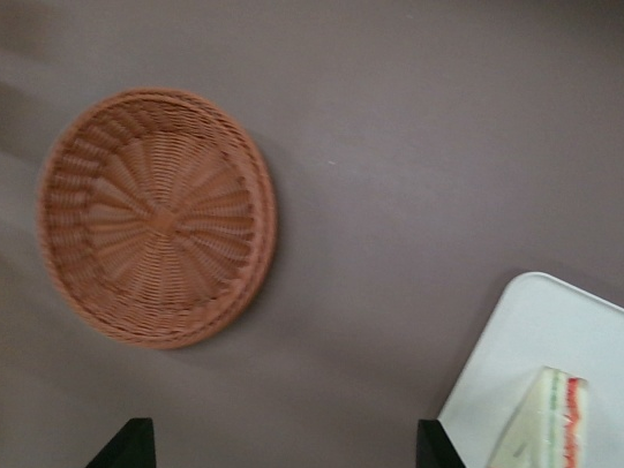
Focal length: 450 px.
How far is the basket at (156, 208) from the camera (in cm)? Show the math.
Actual size ~ 28.8 cm
Edges: (157, 89), (157, 347)
Size in pixels = 347 - 89 = 258 px
Distance from the camera = focal length * actual size / size in pixels = 450 * 28.8 / 258 = 50.2 cm
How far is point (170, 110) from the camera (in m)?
0.502
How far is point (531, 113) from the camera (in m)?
0.486
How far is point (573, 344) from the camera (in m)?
0.496
